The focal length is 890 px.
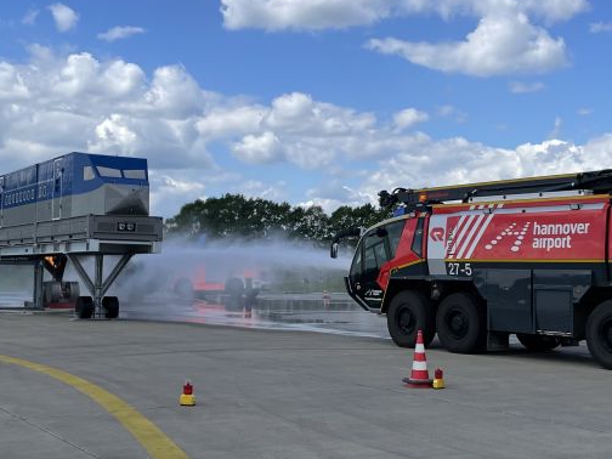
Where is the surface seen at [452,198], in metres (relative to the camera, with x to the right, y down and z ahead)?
(2.91, -0.61, 17.59)

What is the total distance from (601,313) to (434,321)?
3.90 meters

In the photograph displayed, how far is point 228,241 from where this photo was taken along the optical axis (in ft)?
123

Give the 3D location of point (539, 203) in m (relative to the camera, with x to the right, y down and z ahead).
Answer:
(4.13, -0.46, 15.59)

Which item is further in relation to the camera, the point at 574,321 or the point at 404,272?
the point at 404,272

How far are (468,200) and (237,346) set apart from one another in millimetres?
5328

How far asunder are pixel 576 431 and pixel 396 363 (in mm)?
6361

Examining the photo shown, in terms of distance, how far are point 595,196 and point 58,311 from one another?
23.3 m

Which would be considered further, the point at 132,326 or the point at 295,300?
the point at 295,300

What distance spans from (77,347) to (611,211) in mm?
10428

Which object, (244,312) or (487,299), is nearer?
(487,299)

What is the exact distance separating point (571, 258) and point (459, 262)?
2516mm

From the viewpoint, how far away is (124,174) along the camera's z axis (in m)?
26.5

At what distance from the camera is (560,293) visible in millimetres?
15102

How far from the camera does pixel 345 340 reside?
780 inches

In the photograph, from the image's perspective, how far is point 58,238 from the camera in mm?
27848

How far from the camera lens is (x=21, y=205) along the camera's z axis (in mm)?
31017

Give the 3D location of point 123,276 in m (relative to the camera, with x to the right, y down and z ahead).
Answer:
(-7.70, 1.98, 38.12)

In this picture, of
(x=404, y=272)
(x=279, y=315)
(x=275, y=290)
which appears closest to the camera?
(x=404, y=272)

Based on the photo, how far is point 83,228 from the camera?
85.8 feet

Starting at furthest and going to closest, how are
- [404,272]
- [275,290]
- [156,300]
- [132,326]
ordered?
[275,290] → [156,300] → [132,326] → [404,272]

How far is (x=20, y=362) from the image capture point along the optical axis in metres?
15.3

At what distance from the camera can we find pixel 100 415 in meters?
9.72
